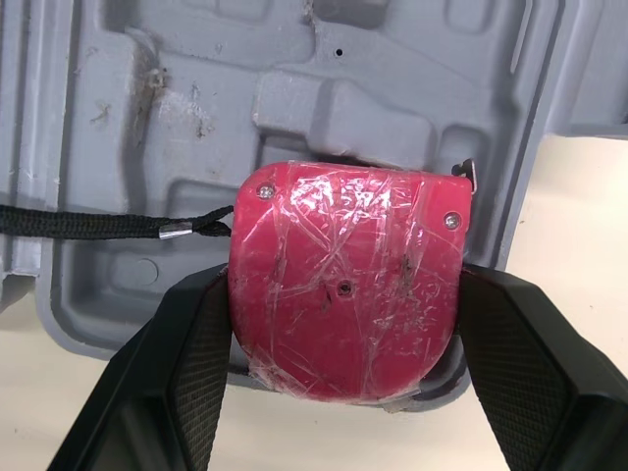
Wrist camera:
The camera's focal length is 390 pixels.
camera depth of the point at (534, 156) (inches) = 3.8
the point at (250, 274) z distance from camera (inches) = 3.5
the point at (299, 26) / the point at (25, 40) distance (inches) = 2.6
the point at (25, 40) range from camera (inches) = 3.5
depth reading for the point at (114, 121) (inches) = 3.7
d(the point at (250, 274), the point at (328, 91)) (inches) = 1.9
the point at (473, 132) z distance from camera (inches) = 4.2
